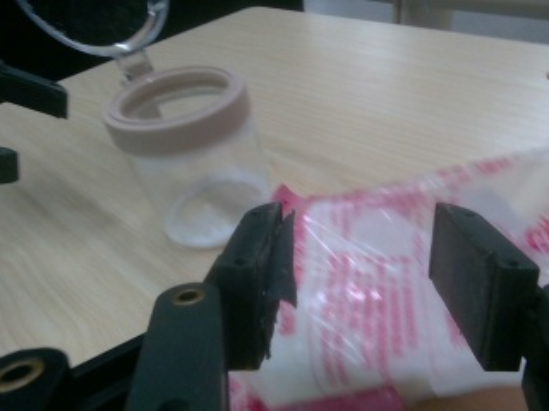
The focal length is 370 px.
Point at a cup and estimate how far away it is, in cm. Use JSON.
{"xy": [179, 119], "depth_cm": 18.2}
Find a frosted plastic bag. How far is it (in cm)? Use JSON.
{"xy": [368, 338], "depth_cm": 13.3}
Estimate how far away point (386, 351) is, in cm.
13.2
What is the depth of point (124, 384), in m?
0.06
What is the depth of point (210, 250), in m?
0.24
